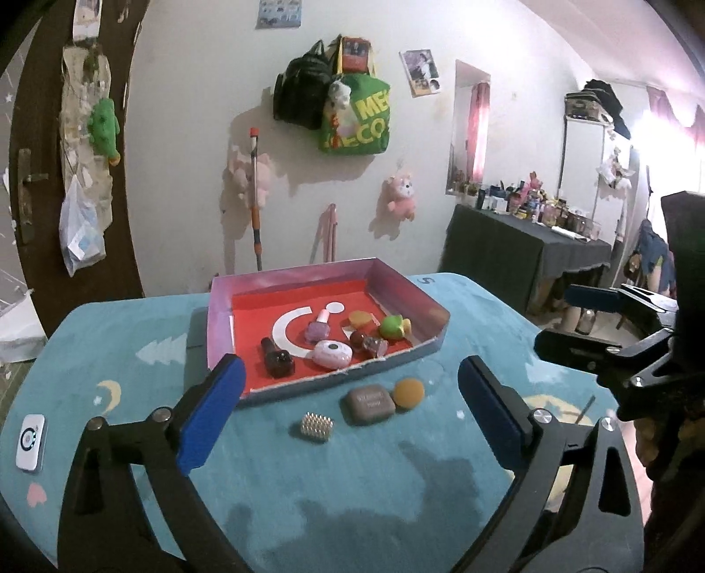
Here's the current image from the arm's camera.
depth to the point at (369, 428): 26.7 centimetres
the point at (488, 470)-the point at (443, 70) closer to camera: The point at (488, 470)
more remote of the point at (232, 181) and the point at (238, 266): The point at (238, 266)
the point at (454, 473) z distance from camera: 21.0 centimetres
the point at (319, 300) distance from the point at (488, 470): 38.9 centimetres
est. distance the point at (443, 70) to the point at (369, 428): 169.6 centimetres
